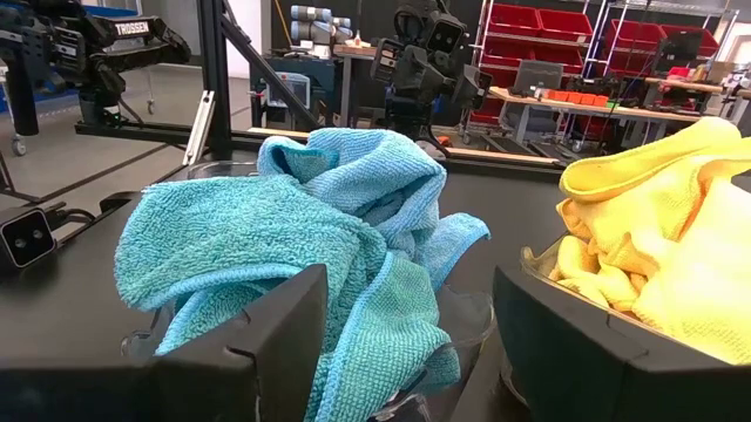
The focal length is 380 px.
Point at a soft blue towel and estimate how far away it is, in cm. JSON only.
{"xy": [364, 169], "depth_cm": 21.9}
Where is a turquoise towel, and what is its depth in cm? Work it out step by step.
Pixel: (225, 233)
Edges: (128, 222), (457, 368)
Size in pixels = sqrt((457 - 128)**2 + (368 - 222)**2) = 360 px
Physical size ~ 19.4 cm
Depth = focal length * physical size / size in pixels = 380 * 19.4 / 360 = 20.5 cm
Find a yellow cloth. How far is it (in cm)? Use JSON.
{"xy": [655, 210], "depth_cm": 26.6}
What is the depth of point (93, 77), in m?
0.70
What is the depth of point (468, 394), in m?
0.28
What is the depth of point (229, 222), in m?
0.20
